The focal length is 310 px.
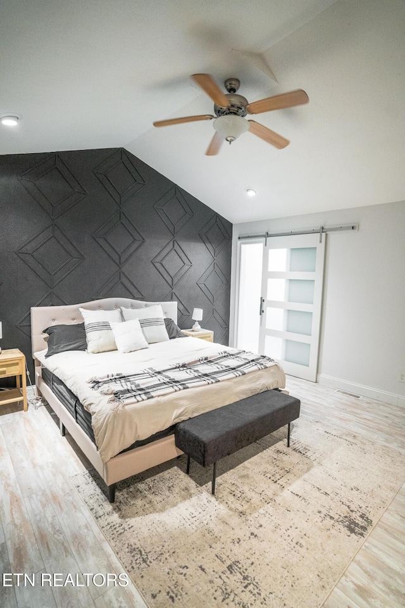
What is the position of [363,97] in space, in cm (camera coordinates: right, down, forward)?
(123, -158, 238)

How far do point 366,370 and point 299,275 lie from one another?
152cm

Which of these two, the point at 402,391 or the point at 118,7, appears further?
the point at 402,391

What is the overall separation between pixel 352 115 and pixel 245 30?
1175 millimetres

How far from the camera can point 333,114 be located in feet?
8.61

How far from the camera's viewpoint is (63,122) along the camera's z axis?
2.70 meters

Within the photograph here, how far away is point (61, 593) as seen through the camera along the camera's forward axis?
1412 millimetres

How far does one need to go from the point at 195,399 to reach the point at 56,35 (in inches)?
91.2

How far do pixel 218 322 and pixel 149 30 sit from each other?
4284 mm

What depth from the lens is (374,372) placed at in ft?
12.4

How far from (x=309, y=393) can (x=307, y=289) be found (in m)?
1.44

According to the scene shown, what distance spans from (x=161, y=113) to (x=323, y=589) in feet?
11.9

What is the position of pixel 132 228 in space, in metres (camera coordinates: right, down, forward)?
(-0.96, -1.03, 4.28)

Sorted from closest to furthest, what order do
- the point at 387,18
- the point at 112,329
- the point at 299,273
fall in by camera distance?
the point at 387,18 → the point at 112,329 → the point at 299,273

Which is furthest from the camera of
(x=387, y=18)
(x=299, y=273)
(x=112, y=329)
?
(x=299, y=273)

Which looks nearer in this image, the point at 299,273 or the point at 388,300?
the point at 388,300

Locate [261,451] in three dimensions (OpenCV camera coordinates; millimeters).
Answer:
(489, 1234, 2598)

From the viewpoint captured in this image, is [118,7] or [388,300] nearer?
[118,7]

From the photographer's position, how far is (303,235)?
441cm

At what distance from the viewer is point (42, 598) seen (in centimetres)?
139

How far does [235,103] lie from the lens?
7.13ft

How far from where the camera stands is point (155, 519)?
1853mm

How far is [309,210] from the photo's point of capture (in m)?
4.29
